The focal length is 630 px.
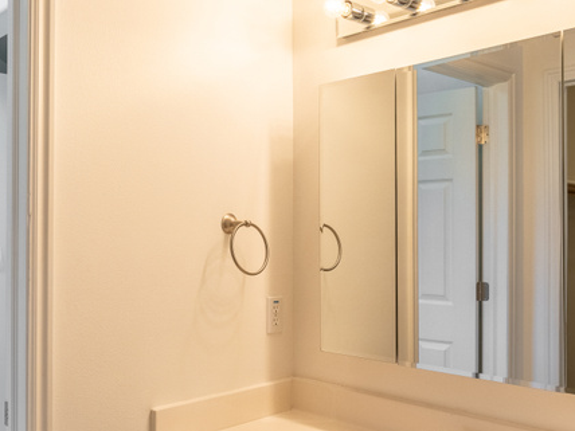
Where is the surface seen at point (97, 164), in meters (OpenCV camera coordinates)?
(-0.44, -0.12, 1.43)

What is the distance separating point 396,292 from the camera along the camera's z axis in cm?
165

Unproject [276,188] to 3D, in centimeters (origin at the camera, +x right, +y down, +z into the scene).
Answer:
(-4, -8, 188)

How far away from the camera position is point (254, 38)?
6.00ft

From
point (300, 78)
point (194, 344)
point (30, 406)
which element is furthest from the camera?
point (300, 78)

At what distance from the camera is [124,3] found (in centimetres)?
150

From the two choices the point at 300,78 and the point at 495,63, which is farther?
the point at 300,78

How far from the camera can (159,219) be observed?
1554mm

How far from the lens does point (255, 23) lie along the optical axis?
1835 millimetres

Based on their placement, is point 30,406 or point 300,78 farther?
point 300,78

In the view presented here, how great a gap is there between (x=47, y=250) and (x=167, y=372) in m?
0.45

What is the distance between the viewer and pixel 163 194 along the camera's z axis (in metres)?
1.56

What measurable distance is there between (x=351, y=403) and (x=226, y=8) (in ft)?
3.75

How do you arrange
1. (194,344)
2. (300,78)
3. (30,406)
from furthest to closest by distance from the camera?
(300,78) → (194,344) → (30,406)

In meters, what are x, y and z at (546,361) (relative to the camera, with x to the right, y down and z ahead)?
(0.53, 0.31, 1.36)

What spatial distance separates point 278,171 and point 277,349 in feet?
1.75

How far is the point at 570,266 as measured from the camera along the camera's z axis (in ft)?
4.41

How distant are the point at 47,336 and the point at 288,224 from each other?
0.83m

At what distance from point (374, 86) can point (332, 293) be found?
567mm

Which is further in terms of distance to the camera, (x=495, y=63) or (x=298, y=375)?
(x=298, y=375)

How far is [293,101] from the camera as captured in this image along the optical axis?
1.94 metres

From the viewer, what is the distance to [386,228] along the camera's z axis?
1.68 meters

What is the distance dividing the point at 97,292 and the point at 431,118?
899mm
